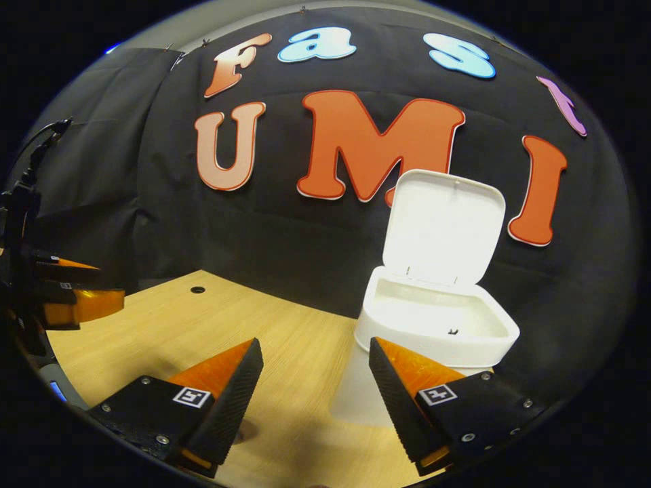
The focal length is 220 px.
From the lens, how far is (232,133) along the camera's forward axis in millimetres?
485

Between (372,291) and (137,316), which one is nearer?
(372,291)

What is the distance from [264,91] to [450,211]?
0.530 meters

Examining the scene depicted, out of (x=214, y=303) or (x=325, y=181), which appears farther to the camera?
(x=214, y=303)

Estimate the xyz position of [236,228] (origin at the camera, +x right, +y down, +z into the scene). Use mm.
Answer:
(-269, -54, 620)

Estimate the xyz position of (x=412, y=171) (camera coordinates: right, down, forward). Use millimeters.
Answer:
(131, -124, 291)

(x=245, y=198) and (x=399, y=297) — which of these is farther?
(x=245, y=198)

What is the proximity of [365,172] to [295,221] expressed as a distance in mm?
221

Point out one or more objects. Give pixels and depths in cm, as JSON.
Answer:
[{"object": "white bin", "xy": [439, 341], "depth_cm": 15.9}]

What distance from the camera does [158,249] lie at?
621 mm

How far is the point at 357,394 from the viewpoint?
209 mm

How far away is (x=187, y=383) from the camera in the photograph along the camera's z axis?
2.66 inches

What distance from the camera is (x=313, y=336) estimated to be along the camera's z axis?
1.705 feet

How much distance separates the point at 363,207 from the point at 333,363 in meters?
0.403

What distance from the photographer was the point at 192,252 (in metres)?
0.716

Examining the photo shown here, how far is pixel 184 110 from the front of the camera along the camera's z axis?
1.484 ft

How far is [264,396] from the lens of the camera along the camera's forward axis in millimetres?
300

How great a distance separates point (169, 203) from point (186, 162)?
0.174 metres
